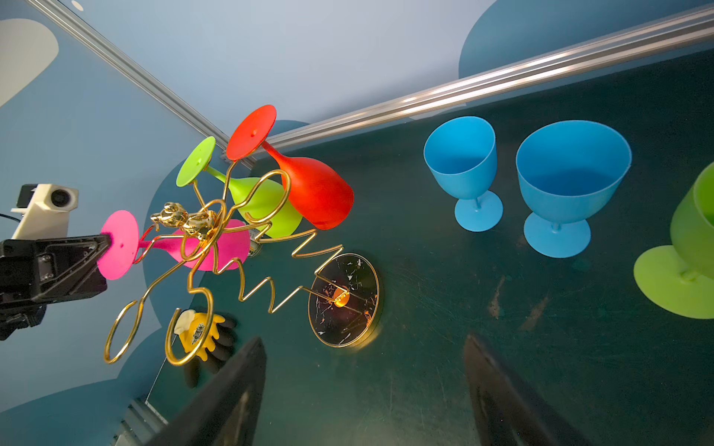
**distance from pixel [70, 202] to pixel [402, 129]? (in mm)**
583

**Let me know the depth of pixel [353, 275]. (in mm)**
473

**How far apart are pixel [338, 289] and pixel [446, 31] in real space, point to point? (in mm)**
475

**How far back from the lens is pixel [446, 31]? (in mm)**
438

**Camera-to-pixel [224, 303] range? (in mm)**
652

**Of pixel [338, 289] and pixel [402, 129], which sits deeper in the scene?**
pixel [402, 129]

**Measure pixel [224, 303] to pixel [353, 275], straight line. (in mm)**
402

